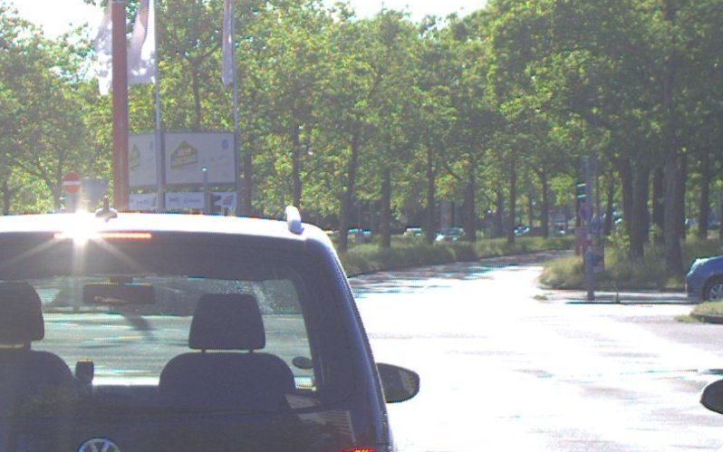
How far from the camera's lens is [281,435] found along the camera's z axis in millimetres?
8001

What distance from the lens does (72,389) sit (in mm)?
9778

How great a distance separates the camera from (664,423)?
94.1 feet

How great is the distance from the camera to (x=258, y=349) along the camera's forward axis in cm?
809

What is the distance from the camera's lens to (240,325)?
8.25 meters
